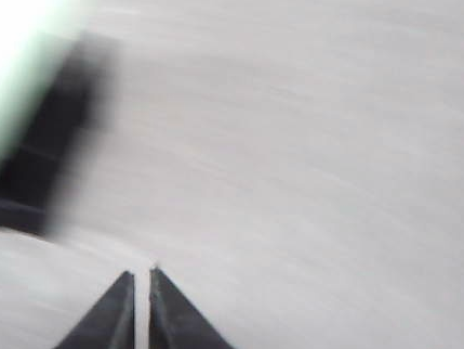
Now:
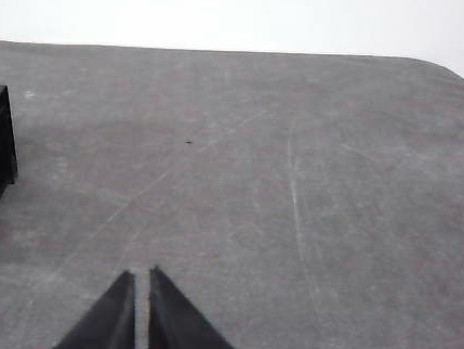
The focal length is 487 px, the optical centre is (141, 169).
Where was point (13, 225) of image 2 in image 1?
[97, 184]
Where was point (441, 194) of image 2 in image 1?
out of view
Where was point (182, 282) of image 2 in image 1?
[264, 274]
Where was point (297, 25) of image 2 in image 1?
out of view
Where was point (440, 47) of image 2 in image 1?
out of view
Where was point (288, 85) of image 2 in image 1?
[405, 16]
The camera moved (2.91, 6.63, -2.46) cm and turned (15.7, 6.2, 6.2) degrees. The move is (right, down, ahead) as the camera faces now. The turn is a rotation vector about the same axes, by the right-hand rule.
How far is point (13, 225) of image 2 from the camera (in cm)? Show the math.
Same point in image 1: (97, 184)
Lens distortion: small
Corrected for the turn = (97, 184) rotated by (-15.7, -6.2, -6.2) degrees = (49, 332)
Shift in y = 332 - 225 = 107 px
Pixels from centre = 332 - 169 = 163 px
Depth = (focal length * move down - pixels from centre * move ahead) / shift = (487 * 6.63 - 163 * (-2.46)) / 107 = (3228.81 - (-400.98)) / 107 = 3629.79 / 107 = 33.9 cm
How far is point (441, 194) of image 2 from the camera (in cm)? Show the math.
Same point in image 1: out of view, so can't triangulate
Depth by eye: about 40.0 cm
